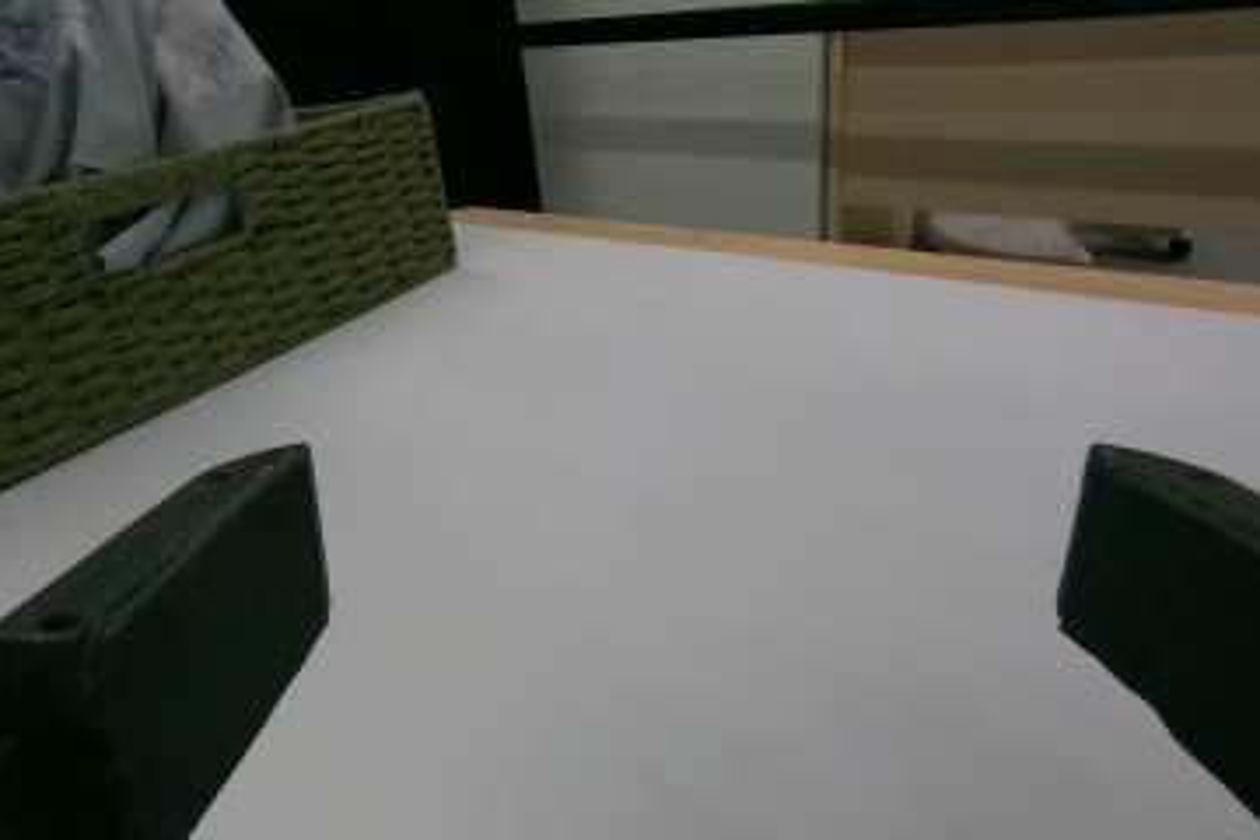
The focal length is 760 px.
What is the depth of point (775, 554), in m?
0.259
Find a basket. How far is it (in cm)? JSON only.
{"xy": [43, 351], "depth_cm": 35.9}
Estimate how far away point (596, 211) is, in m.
1.833
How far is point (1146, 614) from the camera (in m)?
0.083
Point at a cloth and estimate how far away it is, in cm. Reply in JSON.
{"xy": [43, 92], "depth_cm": 36.9}
